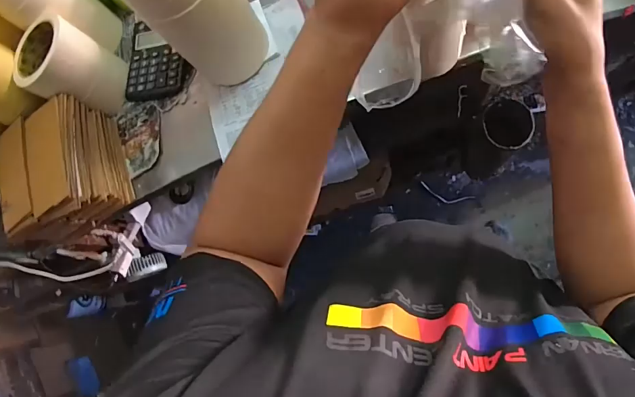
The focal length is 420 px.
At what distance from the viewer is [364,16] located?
233 millimetres

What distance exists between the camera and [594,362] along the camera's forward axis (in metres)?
0.20

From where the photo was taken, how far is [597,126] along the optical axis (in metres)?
0.24

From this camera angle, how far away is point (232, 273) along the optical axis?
0.30 metres

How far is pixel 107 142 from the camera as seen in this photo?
51.9 cm

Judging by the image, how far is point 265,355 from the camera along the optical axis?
22.3 centimetres

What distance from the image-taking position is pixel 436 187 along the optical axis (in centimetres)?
139.4

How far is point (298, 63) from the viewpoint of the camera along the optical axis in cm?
26.4

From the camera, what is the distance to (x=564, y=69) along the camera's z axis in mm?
231
